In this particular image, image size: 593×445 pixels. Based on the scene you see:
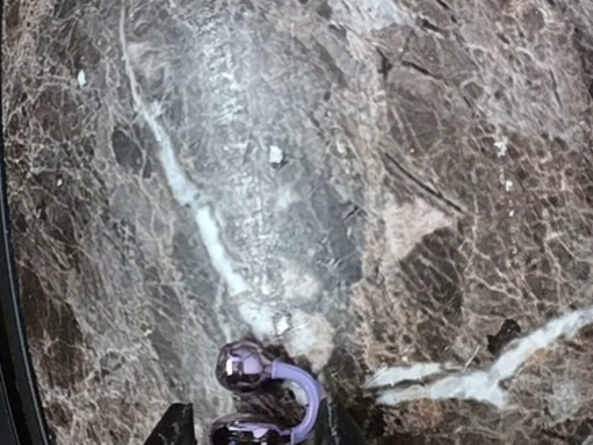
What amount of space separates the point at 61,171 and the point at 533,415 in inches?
5.77

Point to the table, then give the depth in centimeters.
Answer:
[375, 64], 10.5 centimeters

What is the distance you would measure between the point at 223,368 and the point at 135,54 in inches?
3.58

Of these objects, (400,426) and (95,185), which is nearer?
(400,426)

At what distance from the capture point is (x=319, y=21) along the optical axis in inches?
4.28

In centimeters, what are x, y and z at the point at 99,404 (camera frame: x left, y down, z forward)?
(5.8, 5.6, 12.5)

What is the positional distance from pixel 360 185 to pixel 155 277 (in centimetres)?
5.9

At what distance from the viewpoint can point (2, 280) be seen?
0.456ft

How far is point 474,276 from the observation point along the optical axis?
0.10m

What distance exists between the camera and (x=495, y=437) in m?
0.09

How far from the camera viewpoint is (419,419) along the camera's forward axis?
10.0cm

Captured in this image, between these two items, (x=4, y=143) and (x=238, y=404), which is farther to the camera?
(x=4, y=143)

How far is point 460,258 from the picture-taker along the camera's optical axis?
9.8 cm

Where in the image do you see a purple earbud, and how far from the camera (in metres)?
(253, 440), 0.096 metres

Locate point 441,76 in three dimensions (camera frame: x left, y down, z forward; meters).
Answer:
(-0.034, -0.033, 0.100)

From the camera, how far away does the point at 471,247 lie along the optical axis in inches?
3.85

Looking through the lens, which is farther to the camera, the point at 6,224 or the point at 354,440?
the point at 6,224

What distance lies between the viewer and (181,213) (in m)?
0.12
